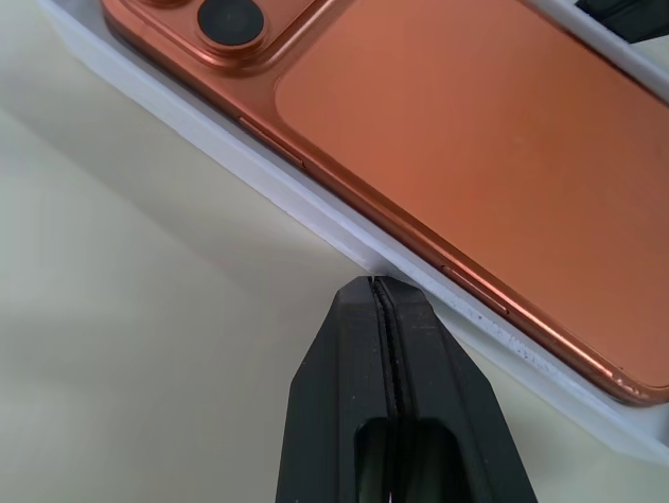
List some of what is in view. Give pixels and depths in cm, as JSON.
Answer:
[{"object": "white box", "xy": [314, 213], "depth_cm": 9.2}]

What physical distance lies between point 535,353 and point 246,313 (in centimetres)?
6.3

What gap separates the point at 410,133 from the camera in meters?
0.092

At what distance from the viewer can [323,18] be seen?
3.66 inches

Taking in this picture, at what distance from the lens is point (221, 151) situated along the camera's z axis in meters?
0.094

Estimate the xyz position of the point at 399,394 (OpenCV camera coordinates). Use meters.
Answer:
(0.009, 0.021, 0.060)

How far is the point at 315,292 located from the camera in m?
0.100

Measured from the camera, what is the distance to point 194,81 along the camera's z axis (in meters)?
0.085

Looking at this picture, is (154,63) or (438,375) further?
(154,63)

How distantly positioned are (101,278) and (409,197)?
70mm

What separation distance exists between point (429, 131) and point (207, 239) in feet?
0.186

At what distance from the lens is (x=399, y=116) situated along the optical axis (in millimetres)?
92

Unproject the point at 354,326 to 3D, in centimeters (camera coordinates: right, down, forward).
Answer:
(0.3, 1.2, 6.9)

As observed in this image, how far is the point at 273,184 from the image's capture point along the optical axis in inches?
3.61

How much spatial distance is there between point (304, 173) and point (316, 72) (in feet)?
0.075

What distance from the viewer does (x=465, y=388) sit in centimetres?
6.1
